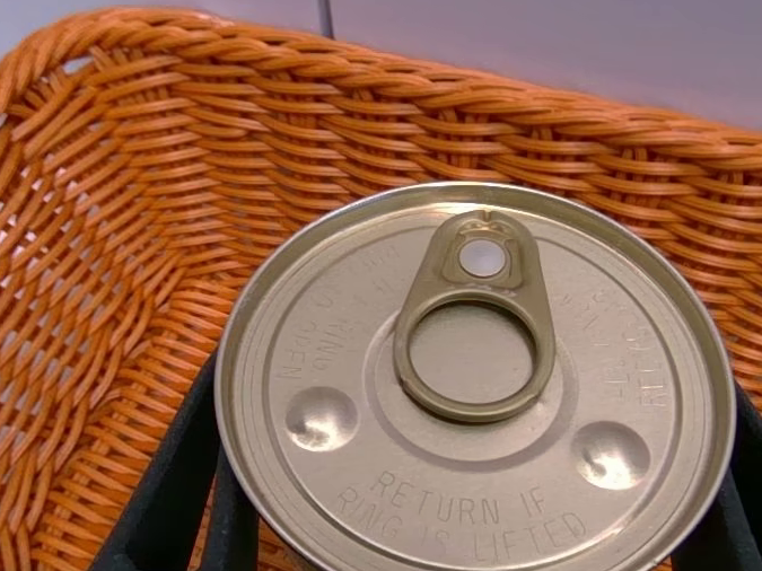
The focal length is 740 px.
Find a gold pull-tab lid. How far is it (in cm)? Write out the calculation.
Location: (480, 269)
Endpoints: (399, 316), (550, 316)
Span in the image = 550 - 399 = 151 px
Real span ~ 2.0 cm
Depth = focal length * real span / span in the image = 740 * 2.0 / 151 = 9.8 cm
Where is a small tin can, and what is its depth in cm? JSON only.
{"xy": [475, 387], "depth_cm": 9.4}
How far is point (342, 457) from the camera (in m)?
0.091
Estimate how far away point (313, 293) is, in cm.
10.4
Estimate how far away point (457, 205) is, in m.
0.112
